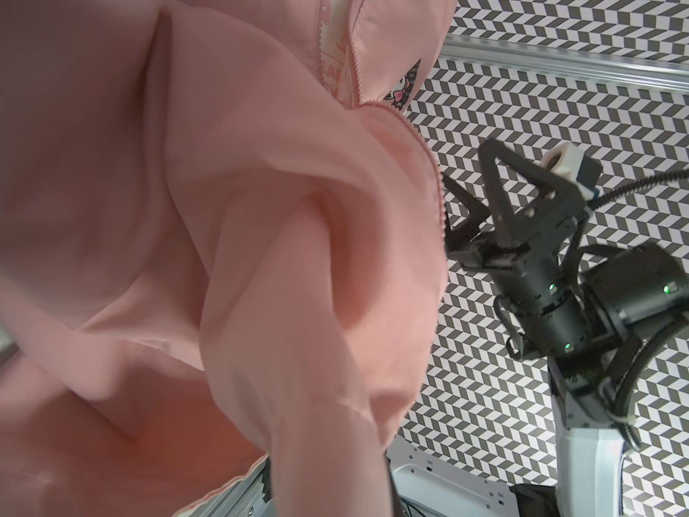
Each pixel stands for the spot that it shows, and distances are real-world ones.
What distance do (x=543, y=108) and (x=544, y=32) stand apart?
13.2 cm

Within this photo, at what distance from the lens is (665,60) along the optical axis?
54.8 centimetres

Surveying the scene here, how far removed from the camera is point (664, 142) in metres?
0.563

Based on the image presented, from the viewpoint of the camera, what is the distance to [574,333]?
258mm

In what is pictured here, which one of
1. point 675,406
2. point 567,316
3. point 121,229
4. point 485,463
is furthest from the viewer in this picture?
point 485,463

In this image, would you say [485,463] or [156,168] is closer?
[156,168]

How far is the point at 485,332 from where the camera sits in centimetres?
67.5

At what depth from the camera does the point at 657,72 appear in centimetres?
56.0

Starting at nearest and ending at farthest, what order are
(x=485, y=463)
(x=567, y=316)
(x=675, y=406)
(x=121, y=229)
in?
1. (x=121, y=229)
2. (x=567, y=316)
3. (x=675, y=406)
4. (x=485, y=463)

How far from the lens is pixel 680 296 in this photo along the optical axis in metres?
0.226

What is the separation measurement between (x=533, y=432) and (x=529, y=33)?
81.9cm

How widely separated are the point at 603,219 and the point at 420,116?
17.85 inches

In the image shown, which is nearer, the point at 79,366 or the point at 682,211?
the point at 79,366

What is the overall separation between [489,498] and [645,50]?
780 mm

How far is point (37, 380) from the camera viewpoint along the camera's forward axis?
0.393 ft

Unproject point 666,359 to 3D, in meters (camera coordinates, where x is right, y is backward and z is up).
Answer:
(0.633, -0.531, -0.184)

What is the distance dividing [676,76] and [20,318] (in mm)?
927

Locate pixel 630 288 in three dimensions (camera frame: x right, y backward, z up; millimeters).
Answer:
(247, -240, -23)

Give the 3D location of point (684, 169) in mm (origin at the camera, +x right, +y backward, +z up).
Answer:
(660, -554, 164)

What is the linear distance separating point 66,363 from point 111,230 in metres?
0.063

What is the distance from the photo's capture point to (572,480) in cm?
28.1

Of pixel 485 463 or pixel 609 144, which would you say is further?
pixel 485 463

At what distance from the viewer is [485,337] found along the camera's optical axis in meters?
0.675
